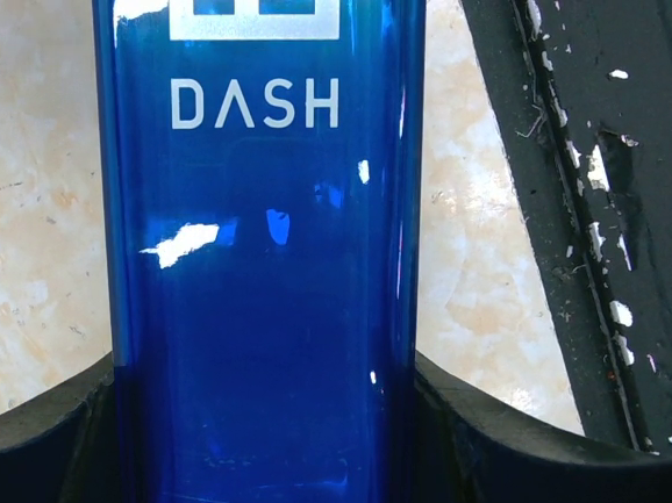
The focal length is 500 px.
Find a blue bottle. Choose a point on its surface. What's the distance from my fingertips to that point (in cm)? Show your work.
Where the fingertips would meet: pixel (267, 344), depth ≈ 14.9 cm
Blue bottle: pixel (261, 92), depth ≈ 8.6 cm
Forward = object depth − fingertip depth = 8.6 − 14.9 = -6.3 cm
Right of the fingertips ≈ -0.1 cm
Down from the fingertips ≈ -5.1 cm
Straight-line distance = √(forward² + right² + down²) = √((-6.3)² + (-0.1)² + (-5.1)²) = 8.1 cm
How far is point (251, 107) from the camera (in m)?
0.09
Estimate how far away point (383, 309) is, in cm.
9.3
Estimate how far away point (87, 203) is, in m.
0.26
